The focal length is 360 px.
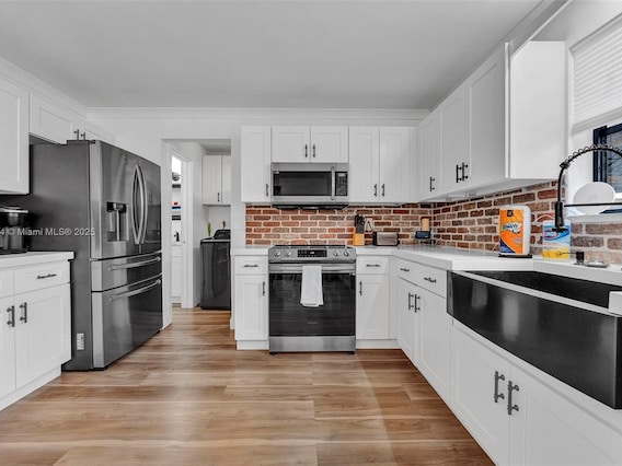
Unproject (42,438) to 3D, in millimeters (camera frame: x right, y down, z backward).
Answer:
(-1437, 1098, -1879)

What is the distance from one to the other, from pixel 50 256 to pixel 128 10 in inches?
67.8

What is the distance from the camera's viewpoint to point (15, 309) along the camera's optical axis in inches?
86.8

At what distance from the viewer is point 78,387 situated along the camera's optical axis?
246cm

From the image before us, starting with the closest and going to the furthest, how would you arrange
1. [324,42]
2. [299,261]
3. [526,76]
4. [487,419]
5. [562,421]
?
1. [562,421]
2. [487,419]
3. [526,76]
4. [324,42]
5. [299,261]

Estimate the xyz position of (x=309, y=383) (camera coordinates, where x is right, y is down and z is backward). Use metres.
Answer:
(-0.01, 1.08, -2.55)

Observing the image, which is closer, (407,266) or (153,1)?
(153,1)

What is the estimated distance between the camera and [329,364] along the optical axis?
9.53 feet

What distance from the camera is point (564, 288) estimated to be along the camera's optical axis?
1.61 metres

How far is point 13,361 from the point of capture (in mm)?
2188

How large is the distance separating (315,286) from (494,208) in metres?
1.56

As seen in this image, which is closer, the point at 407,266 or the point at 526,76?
the point at 526,76

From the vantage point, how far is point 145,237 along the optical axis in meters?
3.33

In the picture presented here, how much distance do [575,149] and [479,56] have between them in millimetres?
1159

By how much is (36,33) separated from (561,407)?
3516 mm

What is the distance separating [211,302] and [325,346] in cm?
224

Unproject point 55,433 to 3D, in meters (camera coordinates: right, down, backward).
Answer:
(-1.39, 1.10, -1.92)

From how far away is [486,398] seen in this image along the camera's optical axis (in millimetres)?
1626

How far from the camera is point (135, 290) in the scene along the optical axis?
3.18 metres

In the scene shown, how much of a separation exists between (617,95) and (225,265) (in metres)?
4.29

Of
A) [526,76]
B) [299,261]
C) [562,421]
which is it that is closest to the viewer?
[562,421]

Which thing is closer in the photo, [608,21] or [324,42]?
[608,21]

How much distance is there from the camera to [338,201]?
11.6 ft
